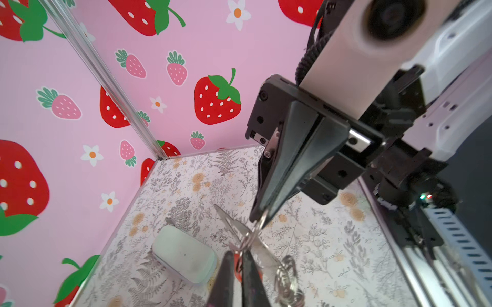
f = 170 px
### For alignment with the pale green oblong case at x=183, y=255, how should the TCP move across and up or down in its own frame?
11.8 cm left / 25.6 cm down

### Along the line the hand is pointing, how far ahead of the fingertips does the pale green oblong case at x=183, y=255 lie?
19.4 cm

